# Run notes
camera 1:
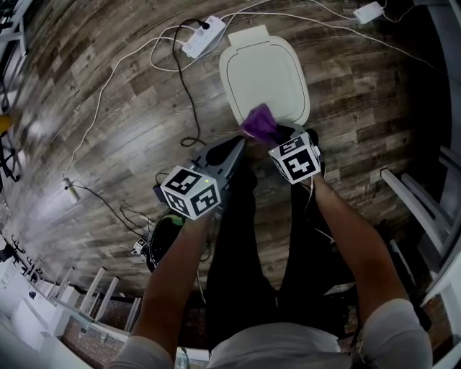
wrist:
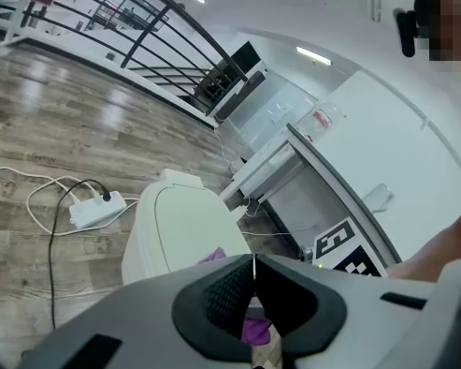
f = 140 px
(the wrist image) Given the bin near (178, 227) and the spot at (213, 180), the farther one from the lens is the spot at (213, 180).
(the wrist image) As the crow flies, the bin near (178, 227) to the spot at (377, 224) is thirty-one inches.
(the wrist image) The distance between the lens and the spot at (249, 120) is one hundred seventy inches.
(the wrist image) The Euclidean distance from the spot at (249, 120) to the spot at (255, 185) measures one hundred forty-two inches.
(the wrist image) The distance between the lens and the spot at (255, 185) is fifty-four inches.
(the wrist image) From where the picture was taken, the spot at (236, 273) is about three inches away.
